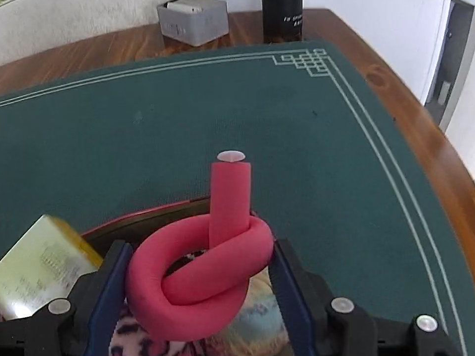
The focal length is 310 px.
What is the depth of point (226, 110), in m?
0.338
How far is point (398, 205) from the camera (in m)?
0.223
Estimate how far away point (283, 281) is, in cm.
9.6
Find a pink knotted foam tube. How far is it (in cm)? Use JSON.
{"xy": [187, 305], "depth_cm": 10.0}
